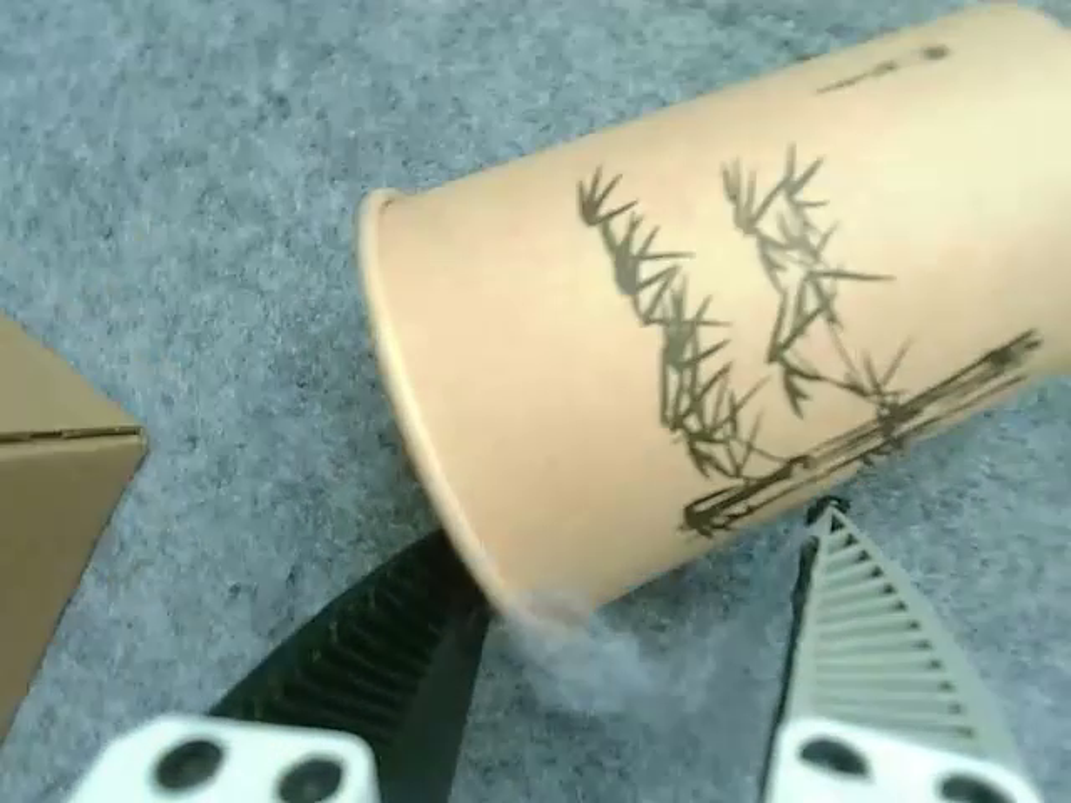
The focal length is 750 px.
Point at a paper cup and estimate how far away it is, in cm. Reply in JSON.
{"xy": [705, 320], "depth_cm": 8.5}
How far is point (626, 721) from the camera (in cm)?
15.3
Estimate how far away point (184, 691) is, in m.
0.181
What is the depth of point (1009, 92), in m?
0.086
